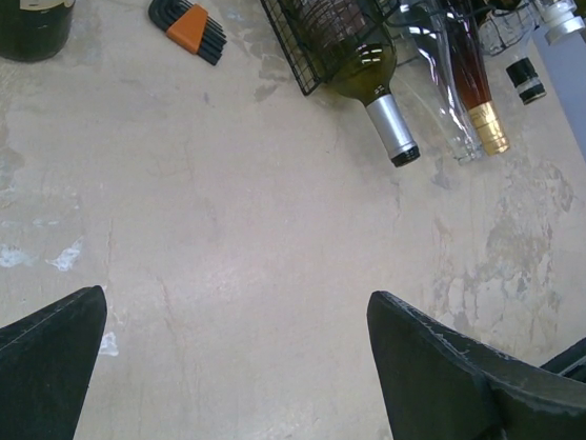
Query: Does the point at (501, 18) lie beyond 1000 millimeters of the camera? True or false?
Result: false
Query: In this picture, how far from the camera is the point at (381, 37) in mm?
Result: 453
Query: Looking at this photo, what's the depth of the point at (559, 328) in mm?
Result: 603
